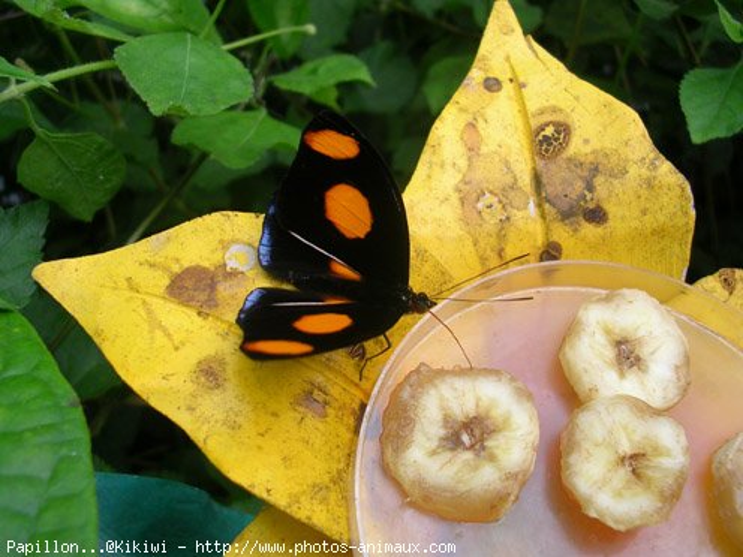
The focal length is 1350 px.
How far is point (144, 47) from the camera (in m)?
0.272
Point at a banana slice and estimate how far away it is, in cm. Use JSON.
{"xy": [460, 440], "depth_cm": 26.3}
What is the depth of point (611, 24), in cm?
35.2
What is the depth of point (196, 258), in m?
0.265
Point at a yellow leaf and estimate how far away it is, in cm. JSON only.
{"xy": [208, 369], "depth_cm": 25.6}
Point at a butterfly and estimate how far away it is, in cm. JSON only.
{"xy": [330, 249], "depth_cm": 27.7}
